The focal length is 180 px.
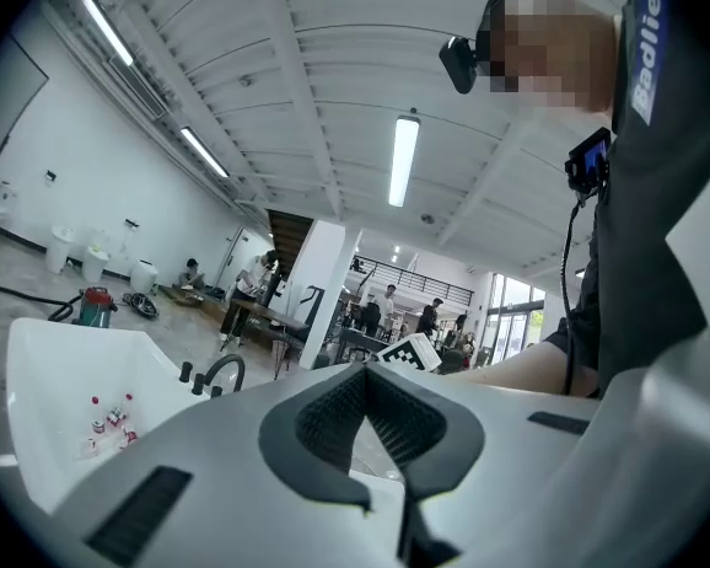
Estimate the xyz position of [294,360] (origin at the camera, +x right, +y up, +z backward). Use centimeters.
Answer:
(-111.0, -140.6, -320.0)

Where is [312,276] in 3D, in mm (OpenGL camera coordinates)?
(-918, 169, -3962)

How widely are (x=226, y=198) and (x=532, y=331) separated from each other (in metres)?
9.137

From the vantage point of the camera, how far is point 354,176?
2.499 meters

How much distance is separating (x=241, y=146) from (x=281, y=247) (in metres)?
2.984

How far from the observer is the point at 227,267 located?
16.106ft

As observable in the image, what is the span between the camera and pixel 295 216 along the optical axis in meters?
4.184

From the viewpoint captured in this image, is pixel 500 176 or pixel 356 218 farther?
pixel 356 218

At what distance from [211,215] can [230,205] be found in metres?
0.555

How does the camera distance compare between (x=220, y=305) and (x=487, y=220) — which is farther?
(x=220, y=305)

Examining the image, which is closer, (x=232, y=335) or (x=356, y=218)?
(x=232, y=335)

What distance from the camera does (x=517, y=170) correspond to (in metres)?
1.312

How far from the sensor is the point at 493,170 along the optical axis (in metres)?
1.347

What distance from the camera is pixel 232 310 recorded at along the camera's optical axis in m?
2.729

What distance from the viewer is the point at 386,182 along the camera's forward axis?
2396mm

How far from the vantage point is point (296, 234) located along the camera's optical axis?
178.83 inches

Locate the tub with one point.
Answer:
(55, 416)

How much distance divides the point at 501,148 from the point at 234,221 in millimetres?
6160
